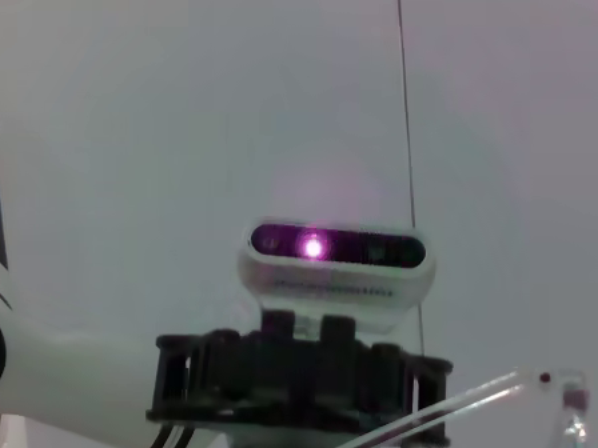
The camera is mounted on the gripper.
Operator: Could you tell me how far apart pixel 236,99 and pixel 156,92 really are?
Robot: 7.8 cm.
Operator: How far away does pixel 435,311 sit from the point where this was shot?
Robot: 78.5 cm.
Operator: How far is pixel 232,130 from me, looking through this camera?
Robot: 79.0 cm.
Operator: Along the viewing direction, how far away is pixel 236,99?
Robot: 79.0 cm.
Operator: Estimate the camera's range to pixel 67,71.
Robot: 79.2 cm.
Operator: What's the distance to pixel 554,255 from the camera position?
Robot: 78.2 cm.
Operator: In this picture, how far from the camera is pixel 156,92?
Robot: 79.1 cm.
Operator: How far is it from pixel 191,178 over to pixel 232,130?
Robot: 6.2 cm.
